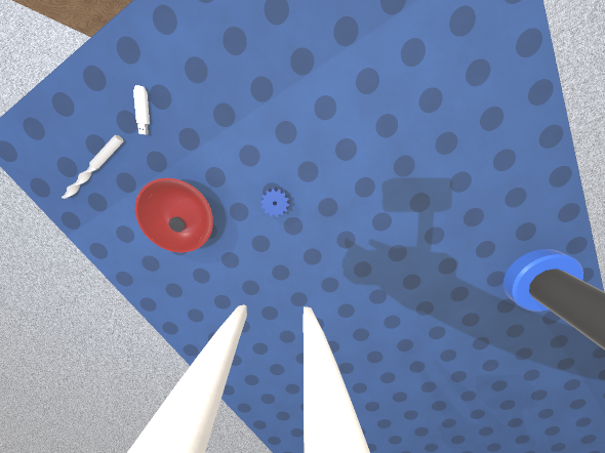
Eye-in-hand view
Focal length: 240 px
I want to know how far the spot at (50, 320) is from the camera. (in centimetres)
It's 156.5 centimetres away.

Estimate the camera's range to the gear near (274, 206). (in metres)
Roughly 0.308 metres from the viewpoint.

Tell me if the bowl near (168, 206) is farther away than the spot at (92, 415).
No.

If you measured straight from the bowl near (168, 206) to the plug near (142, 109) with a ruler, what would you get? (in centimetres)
I'd say 11.7 centimetres.

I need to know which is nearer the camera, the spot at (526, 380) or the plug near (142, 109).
That would be the plug near (142, 109).

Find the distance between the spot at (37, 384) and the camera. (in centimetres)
Close to 177.1 centimetres.

